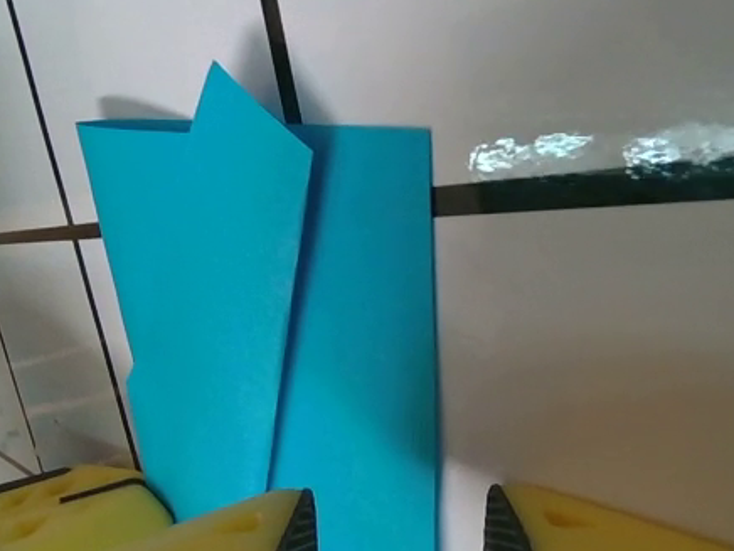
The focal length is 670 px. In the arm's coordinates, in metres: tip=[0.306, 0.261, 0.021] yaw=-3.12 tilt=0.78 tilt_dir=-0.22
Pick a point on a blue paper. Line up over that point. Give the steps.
Blue paper: at (357, 440)
Going straight down, the gripper lands at: (447, 489)
Offset right in the image ≈ -0.019 m
Offset up in the image ≈ 0.001 m
Image right, in the arm's axes = (cos(yaw), sin(yaw)) = (cos(-3.12), sin(-3.12)) = (-1.000, -0.022)
Image up, in the arm's axes = (-sin(yaw), cos(yaw)) = (0.022, -1.000)
Move = offset right × image right + offset up × image up = -0.019 × (-1.000, -0.022) + 0.001 × (0.022, -1.000) = (0.019, -0.001) m
New position = tip + move = (0.306, 0.261) + (0.019, -0.001) = (0.325, 0.260) m
Length of the move = √(0.019² + (-0.001)²) = 0.019 m
Already lined up (within 0.02 m)? 0.019 < 0.02, so yes
